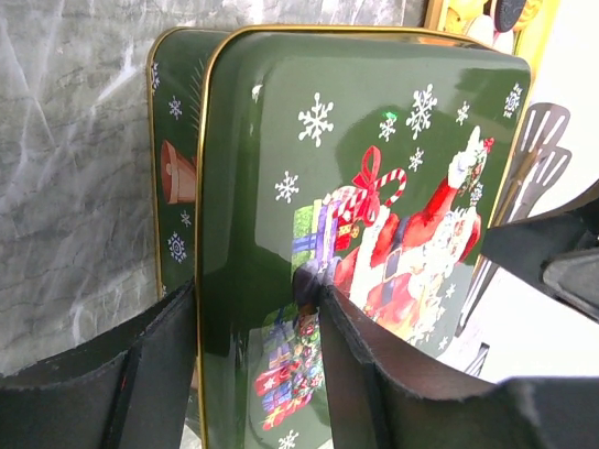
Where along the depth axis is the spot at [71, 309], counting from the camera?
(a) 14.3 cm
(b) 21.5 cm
(a)

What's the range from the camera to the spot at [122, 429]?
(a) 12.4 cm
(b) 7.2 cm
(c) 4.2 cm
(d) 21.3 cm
(b)

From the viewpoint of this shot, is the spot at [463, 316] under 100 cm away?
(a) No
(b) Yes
(b)

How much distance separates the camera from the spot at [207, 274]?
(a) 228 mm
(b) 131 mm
(b)

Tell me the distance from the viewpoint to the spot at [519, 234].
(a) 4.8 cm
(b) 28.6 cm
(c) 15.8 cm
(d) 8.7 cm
(b)

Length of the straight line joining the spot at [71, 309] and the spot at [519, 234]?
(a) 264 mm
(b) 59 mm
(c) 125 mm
(a)

